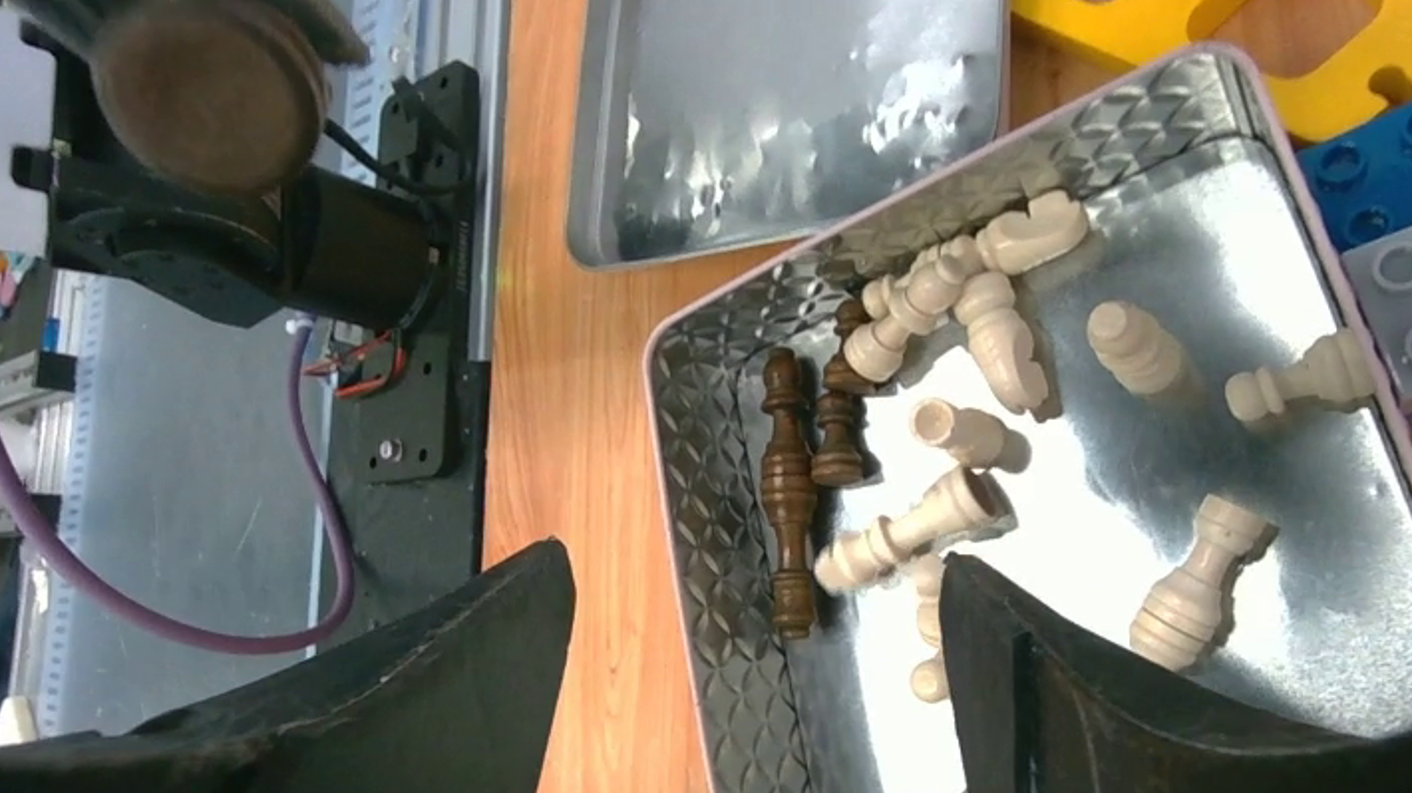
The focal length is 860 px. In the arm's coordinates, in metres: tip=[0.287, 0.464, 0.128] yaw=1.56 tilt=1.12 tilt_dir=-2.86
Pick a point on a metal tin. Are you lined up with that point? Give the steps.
Metal tin: at (774, 104)
Going straight down, the gripper lands at: (968, 578)
Offset right in the picture ≈ -0.062 m
Offset up in the picture ≈ 0.164 m
Picture right, in the arm's axes = (cos(yaw), sin(yaw)) = (cos(1.56), sin(1.56)) = (0.011, 1.000)
Picture up, in the arm's axes = (-sin(yaw), cos(yaw)) = (-1.000, 0.011)
Move = offset right × picture right + offset up × picture up = -0.062 × (0.011, 1.000) + 0.164 × (-1.000, 0.011) = (-0.165, -0.060) m
Target = tip + move = (0.287, 0.464) + (-0.165, -0.060) = (0.122, 0.404) m
Length of the move = √((-0.165)² + (-0.060)²) = 0.176 m
Lined up (within 0.02 m)? 0.176 ≥ 0.02, so no
